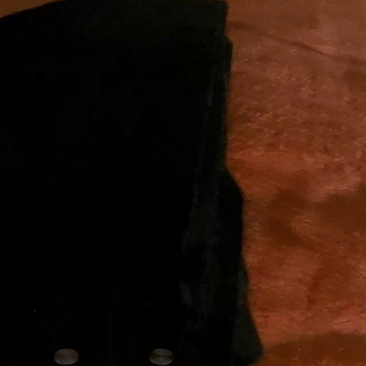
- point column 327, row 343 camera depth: 10.6 cm
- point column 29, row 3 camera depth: 31.4 cm
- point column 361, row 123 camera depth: 16.2 cm
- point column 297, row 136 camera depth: 15.8 cm
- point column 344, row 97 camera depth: 17.4 cm
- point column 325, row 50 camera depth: 20.5 cm
